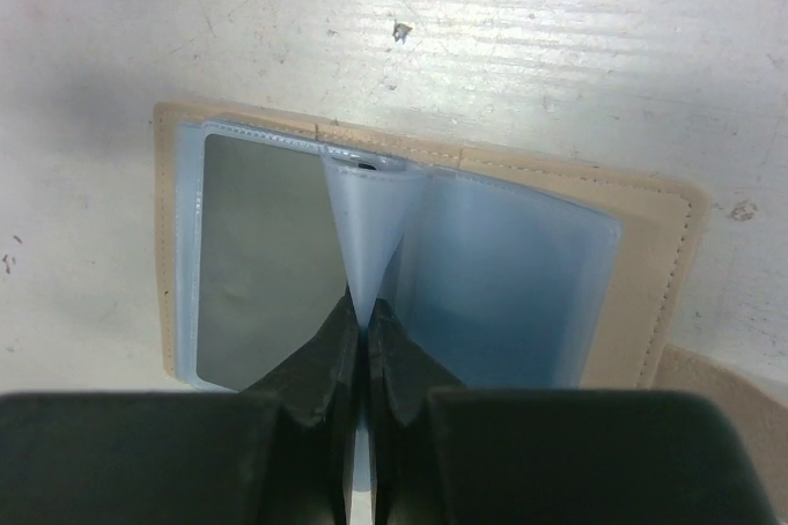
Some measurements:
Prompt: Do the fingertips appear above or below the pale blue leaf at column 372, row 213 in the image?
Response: In the image, the fingertips are below the pale blue leaf at column 372, row 213.

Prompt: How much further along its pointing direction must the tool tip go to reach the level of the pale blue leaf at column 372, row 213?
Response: That'd be 1.6 centimeters.

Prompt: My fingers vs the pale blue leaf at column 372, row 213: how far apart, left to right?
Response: Roughly 0.3 centimeters to the right for the pale blue leaf at column 372, row 213.

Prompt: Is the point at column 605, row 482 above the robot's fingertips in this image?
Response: No.

